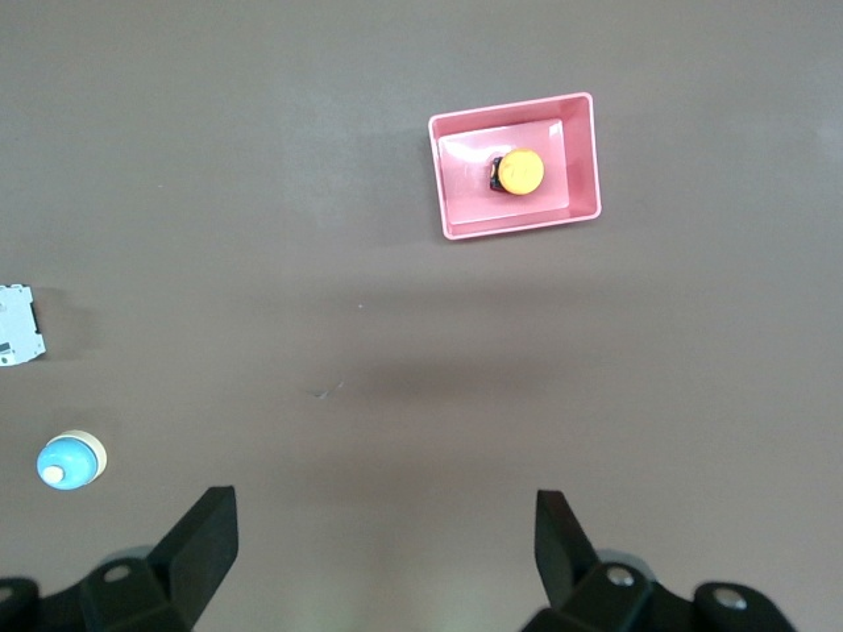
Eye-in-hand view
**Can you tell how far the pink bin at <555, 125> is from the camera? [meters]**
Around 0.507 m

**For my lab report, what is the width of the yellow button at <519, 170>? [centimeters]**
Around 3.9 cm

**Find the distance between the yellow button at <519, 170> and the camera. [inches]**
Around 17.4 in

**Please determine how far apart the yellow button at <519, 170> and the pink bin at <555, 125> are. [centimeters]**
Around 10.4 cm

